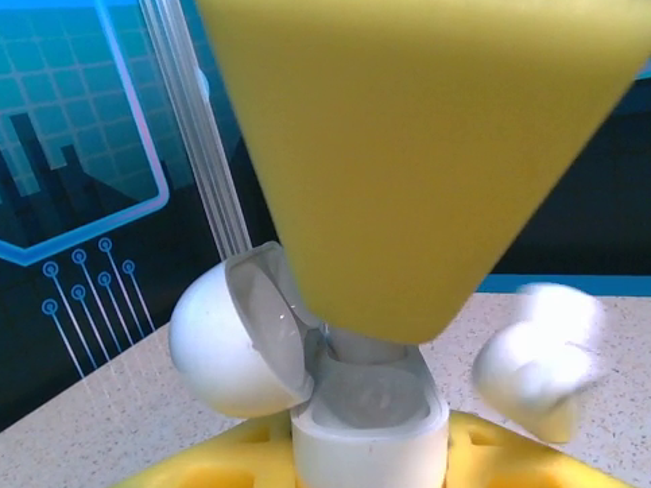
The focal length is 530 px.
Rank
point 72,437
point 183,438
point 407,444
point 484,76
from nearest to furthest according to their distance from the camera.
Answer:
point 484,76, point 407,444, point 183,438, point 72,437

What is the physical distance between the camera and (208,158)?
779 millimetres

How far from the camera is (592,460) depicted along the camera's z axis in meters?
0.319

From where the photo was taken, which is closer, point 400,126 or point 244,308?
point 400,126

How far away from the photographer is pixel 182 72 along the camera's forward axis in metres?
0.741

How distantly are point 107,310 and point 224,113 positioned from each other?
12.21 inches

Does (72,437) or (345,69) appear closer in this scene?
(345,69)

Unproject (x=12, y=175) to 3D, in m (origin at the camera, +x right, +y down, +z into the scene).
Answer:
(-0.338, -0.074, 0.593)

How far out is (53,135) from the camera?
2.063ft

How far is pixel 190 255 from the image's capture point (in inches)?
30.95

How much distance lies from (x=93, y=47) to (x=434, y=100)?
0.735 metres

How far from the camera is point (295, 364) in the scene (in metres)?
0.069

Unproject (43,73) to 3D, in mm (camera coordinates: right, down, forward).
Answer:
(-320, -194, 622)

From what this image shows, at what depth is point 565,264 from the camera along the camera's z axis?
581mm

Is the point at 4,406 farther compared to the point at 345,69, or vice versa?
the point at 4,406

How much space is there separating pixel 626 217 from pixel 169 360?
0.525 metres

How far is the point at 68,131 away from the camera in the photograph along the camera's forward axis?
643mm

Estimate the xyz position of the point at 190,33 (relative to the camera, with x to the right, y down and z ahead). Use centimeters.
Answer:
(-18.3, -28.9, 73.4)

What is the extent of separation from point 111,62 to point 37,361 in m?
0.376

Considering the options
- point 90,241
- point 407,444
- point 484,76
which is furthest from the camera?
point 90,241

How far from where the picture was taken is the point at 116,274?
0.690 metres

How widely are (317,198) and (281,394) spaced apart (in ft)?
0.096
